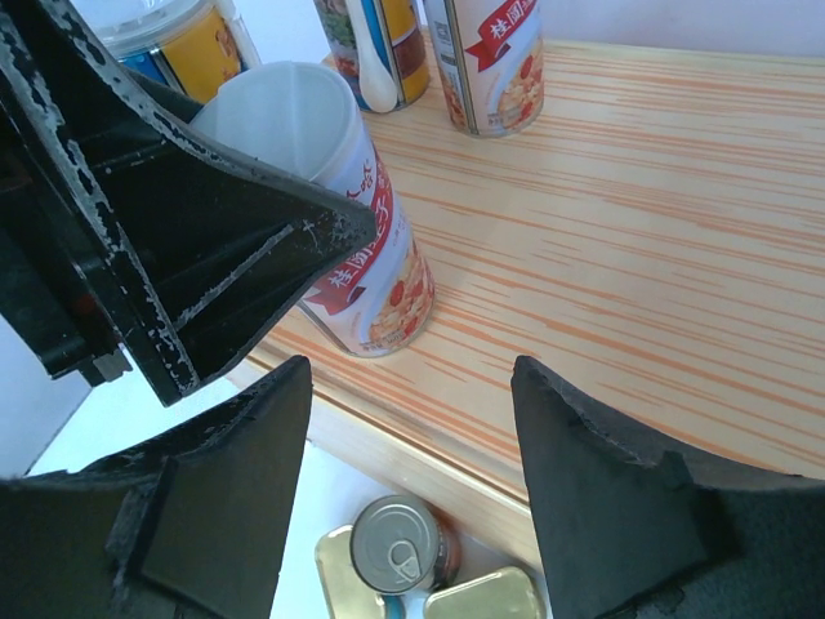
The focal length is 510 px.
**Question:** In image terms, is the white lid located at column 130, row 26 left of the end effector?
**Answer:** Yes

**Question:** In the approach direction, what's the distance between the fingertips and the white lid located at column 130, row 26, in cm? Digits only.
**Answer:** 13.0

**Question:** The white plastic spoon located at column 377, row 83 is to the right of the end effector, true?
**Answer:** No

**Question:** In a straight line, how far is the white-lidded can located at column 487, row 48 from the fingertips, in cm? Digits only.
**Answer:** 21.0

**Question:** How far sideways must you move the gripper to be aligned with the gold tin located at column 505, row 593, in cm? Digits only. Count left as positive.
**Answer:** -7.6

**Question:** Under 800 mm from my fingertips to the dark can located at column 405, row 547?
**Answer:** Yes

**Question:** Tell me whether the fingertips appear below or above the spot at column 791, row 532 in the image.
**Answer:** Above

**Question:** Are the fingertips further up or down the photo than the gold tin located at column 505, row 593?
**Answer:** Up

